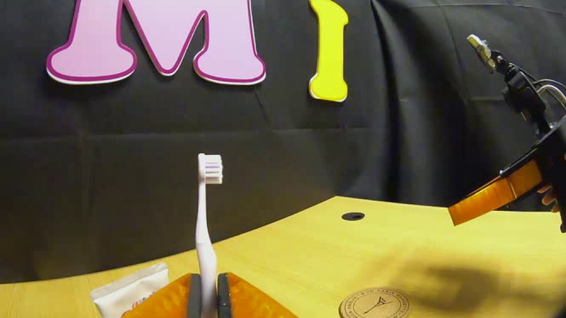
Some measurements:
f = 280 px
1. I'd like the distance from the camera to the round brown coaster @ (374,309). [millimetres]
259 mm.
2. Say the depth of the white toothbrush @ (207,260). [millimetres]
134 mm.
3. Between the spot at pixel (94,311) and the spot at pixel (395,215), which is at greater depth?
The spot at pixel (395,215).
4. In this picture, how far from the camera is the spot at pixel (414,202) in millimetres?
890 mm.
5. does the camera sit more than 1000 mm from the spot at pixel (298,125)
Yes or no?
No.
